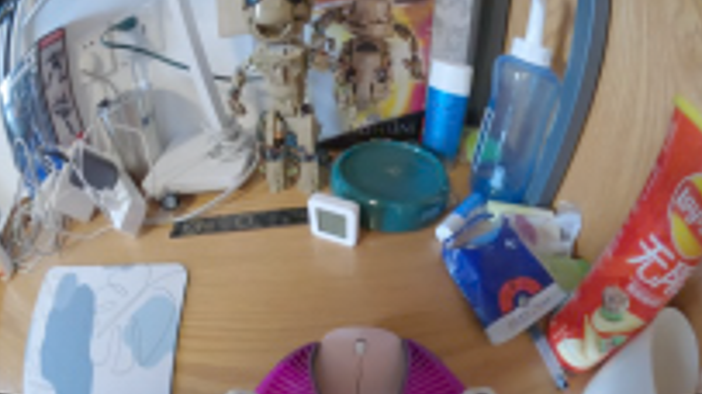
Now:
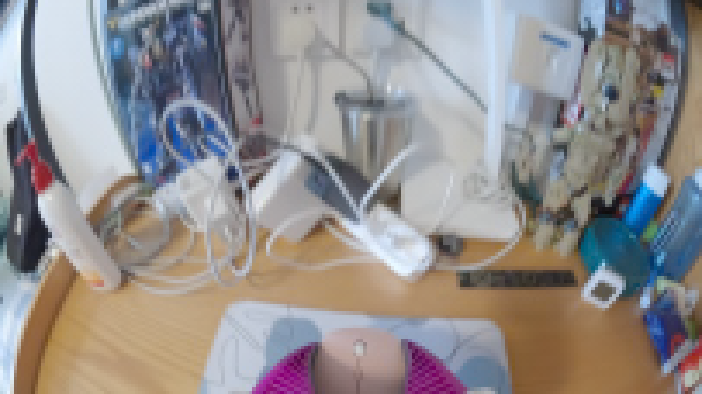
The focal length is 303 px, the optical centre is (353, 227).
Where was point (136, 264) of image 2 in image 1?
[20, 258]
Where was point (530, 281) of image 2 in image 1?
[244, 223]
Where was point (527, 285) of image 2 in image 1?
[238, 227]
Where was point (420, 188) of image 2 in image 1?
[169, 158]
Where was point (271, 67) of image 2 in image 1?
[82, 93]
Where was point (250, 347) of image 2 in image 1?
[50, 295]
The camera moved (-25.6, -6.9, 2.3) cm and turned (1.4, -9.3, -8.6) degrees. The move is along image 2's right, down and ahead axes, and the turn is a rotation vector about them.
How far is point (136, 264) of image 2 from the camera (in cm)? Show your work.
Match in image 1: (20, 258)
Lens distortion: too large to triangulate
Depth ≈ 30.4 cm
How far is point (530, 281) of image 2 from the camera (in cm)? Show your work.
Match in image 1: (244, 223)
Lens distortion: too large to triangulate
Depth ≈ 28.8 cm
